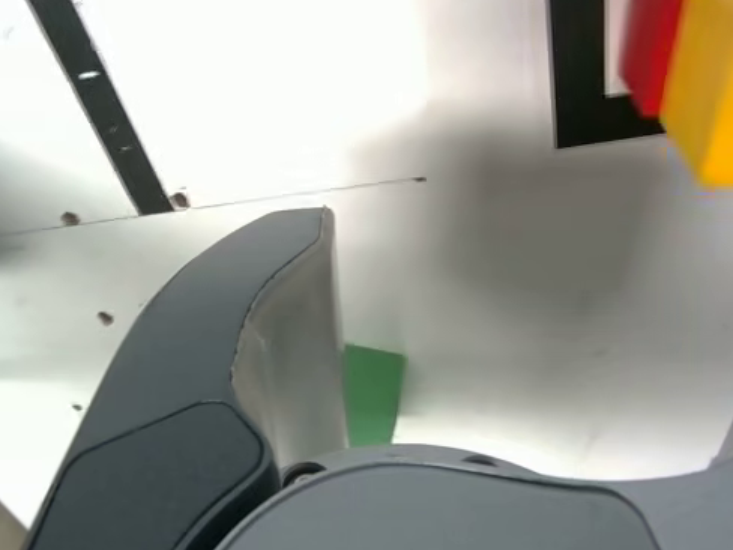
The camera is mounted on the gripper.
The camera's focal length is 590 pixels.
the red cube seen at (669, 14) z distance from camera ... 15.9 cm
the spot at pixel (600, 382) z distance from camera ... 29.8 cm
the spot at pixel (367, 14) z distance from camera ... 20.6 cm
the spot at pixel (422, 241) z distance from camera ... 26.2 cm
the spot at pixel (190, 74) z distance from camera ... 22.8 cm
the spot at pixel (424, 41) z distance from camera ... 20.9 cm
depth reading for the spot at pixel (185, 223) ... 27.5 cm
